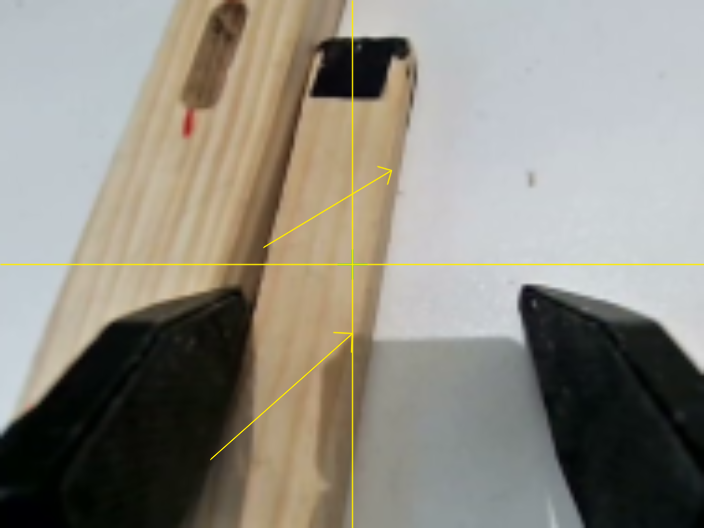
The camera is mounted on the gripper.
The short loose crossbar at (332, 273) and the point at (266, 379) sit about 2.5 cm from each other.
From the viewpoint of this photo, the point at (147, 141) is 11.1 cm away.
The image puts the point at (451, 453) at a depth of 8.8 cm.
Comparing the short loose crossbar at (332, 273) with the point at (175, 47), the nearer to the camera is the short loose crossbar at (332, 273).
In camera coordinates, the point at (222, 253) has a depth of 9.6 cm.
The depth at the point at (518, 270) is 9.6 cm.
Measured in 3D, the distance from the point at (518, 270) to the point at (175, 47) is 10.1 cm.
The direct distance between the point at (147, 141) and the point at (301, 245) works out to 4.8 cm.
